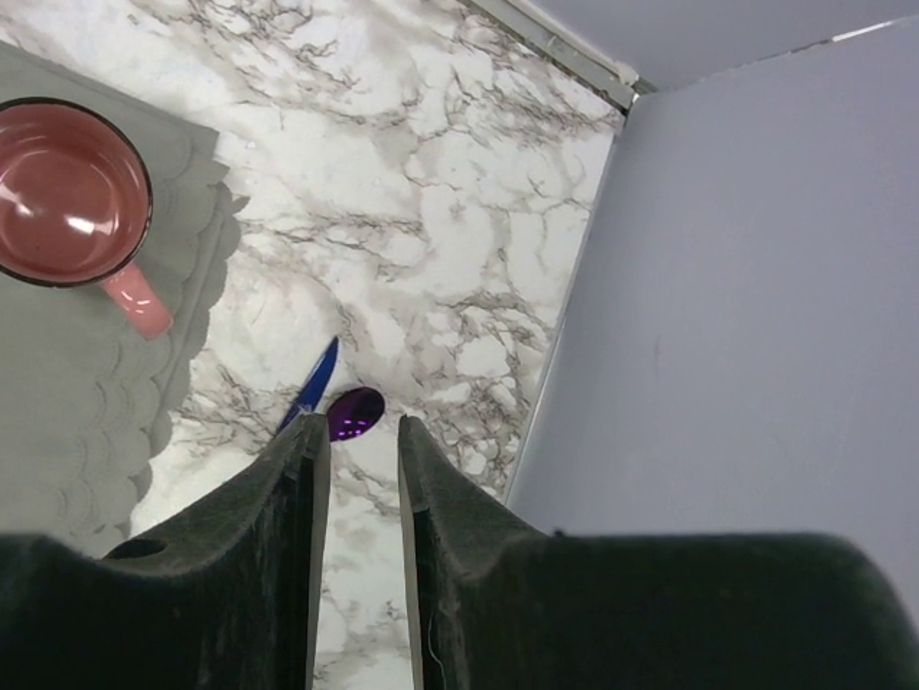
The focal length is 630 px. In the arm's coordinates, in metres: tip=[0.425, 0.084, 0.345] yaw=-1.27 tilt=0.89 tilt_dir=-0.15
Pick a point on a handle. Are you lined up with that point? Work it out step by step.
Handle: at (127, 286)
Spot straight below the gripper: (165, 338)
Offset right in the image ≈ -0.031 m
Offset up in the image ≈ 0.035 m
Image right, in the arm's axes = (cos(yaw), sin(yaw)) = (cos(-1.27), sin(-1.27)) = (0.296, -0.955)
Image up, in the arm's axes = (-sin(yaw), cos(yaw)) = (0.955, 0.296)
Move = offset right × image right + offset up × image up = -0.031 × (0.296, -0.955) + 0.035 × (0.955, 0.296) = (0.024, 0.040) m
Target = tip + move = (0.425, 0.084) + (0.024, 0.040) = (0.449, 0.124) m
Length of the move = √(0.024² + 0.040²) = 0.047 m
Lined up (within 0.02 m)? 0.047 ≥ 0.02, so no
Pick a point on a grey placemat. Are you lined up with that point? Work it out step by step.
Grey placemat: at (13, 455)
Spot straight below the gripper: (165, 338)
Offset right in the image ≈ -0.095 m
Offset up in the image ≈ -0.071 m
Image right, in the arm's axes = (cos(yaw), sin(yaw)) = (cos(-1.27), sin(-1.27)) = (0.296, -0.955)
Image up, in the arm's axes = (-sin(yaw), cos(yaw)) = (0.955, 0.296)
Move = offset right × image right + offset up × image up = -0.095 × (0.296, -0.955) + (-0.071) × (0.955, 0.296) = (-0.096, 0.070) m
Target = tip + move = (0.425, 0.084) + (-0.096, 0.070) = (0.329, 0.154) m
Length of the move = √((-0.096)² + 0.070²) = 0.119 m
Lined up (within 0.02 m)? 0.119 ≥ 0.02, so no
